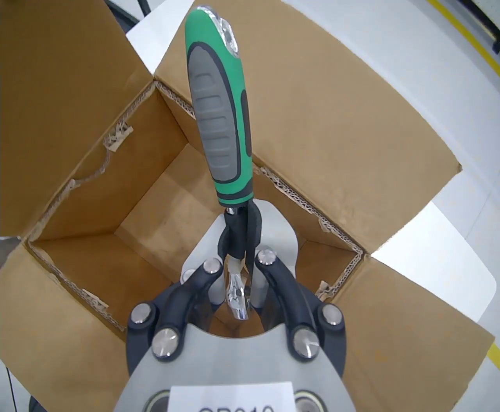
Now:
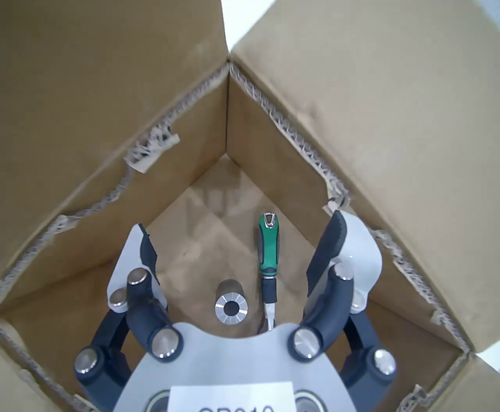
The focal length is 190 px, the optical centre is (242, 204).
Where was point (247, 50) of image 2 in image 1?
[162, 72]
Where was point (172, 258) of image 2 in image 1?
[157, 225]
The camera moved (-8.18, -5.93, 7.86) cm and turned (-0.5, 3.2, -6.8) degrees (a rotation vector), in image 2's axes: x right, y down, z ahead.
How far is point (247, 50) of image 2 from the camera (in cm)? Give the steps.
Match in image 1: (162, 72)
Lens distortion: too large to triangulate
Depth by eye ≈ 11.3 cm
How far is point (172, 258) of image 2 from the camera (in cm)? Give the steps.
Match in image 1: (157, 225)
Lens distortion: small
Without the rotation = (157, 225) rotated by (0.5, -3.2, 6.8) degrees = (142, 213)
Shift in y = 213 - 258 = -45 px
Pixels from centre = 213 - 204 = 9 px
Depth = (focal length * move down - pixels from centre * move ahead) / shift = (190 * (-5.93) - 9 * 7.86) / (-45) = (-1126.7 - 70.74) / (-45) = -1197.44 / (-45) = 26.6 cm
